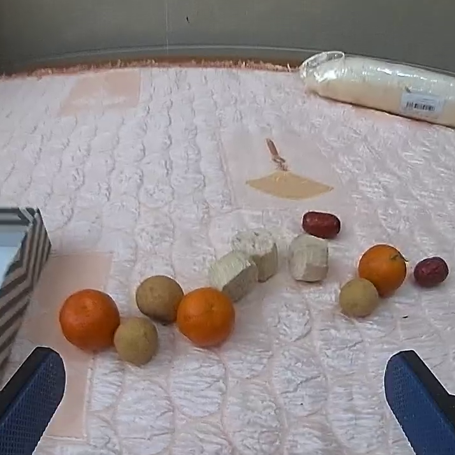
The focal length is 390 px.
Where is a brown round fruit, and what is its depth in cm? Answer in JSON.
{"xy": [136, 339], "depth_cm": 19.8}
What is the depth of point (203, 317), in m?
0.205
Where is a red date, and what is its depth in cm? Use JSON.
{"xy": [431, 271], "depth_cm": 25.1}
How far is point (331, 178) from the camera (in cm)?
35.2
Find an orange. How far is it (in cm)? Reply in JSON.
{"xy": [90, 318], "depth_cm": 19.9}
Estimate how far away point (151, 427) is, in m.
0.181
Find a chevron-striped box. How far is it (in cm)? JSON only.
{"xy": [0, 317], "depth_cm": 19.4}
